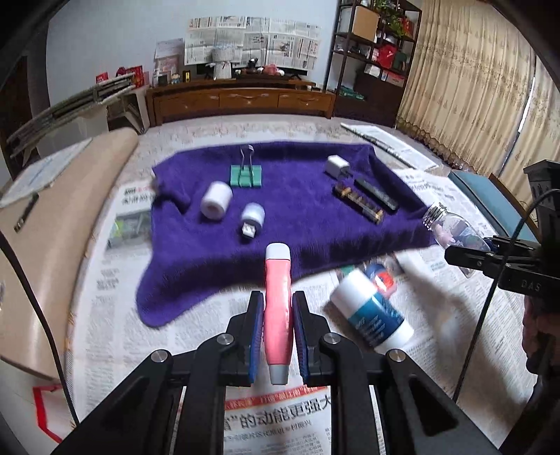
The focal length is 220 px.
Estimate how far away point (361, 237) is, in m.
0.194
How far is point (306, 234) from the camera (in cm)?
23.2
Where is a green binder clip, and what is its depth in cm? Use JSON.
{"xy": [245, 174], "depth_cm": 27.4}
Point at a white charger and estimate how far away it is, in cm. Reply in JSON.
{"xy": [336, 166], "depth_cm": 30.3}
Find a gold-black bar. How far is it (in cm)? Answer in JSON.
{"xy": [358, 203], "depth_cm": 26.6}
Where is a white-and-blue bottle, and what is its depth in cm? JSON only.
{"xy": [370, 308], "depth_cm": 15.0}
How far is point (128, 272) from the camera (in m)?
0.180
